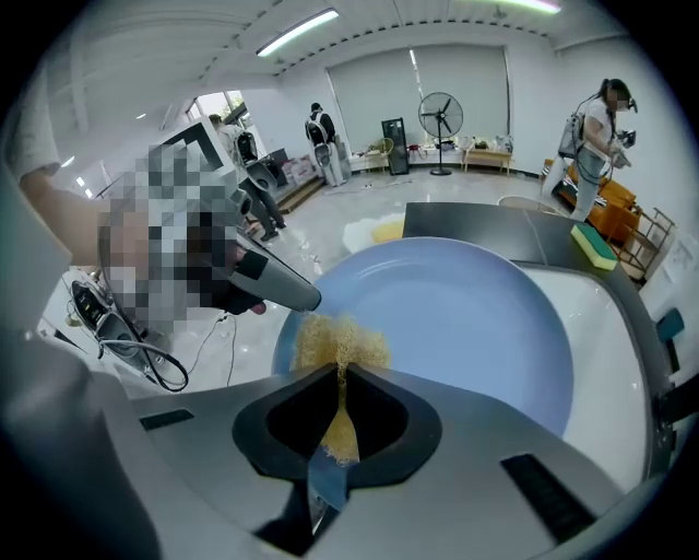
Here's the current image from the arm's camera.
If you measured from the camera, how much farther would pixel (458, 165) be than pixel (450, 225)?
(A) 2.3 m
(B) 1.1 m
A
I wonder if pixel (484, 182) is further away from the camera than pixel (382, 173).
(A) No
(B) Yes
A
Please give distance of pixel (458, 165) from pixel (305, 175).
(A) 3.3 m
(B) 21.8 m
(C) 6.1 m
(D) 11.6 m
A
